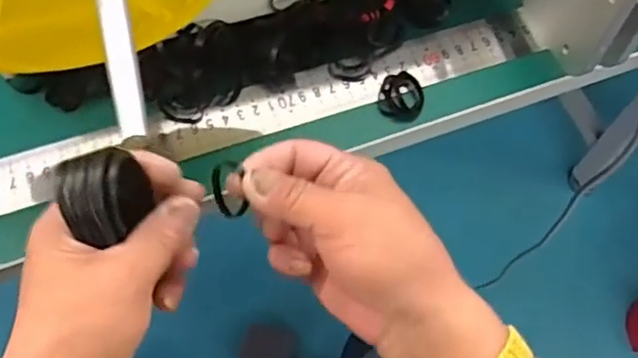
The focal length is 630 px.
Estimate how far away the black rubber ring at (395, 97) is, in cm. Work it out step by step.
Opposite edges: (402, 71), (402, 121)
Physical size ≈ 3.1 cm
Size in the image = 121 − 71 = 50 px
Depth = focal length × physical size / size in the image = 630 × 3.1 / 50 = 39.1 cm
